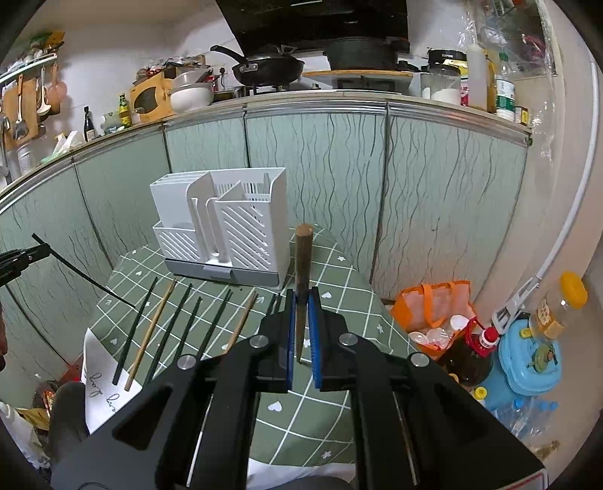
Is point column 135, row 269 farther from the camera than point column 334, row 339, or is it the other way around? Point column 135, row 269.
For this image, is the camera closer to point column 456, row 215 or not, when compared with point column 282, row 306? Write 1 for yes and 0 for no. 0
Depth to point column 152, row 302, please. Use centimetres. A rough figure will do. 35 cm.
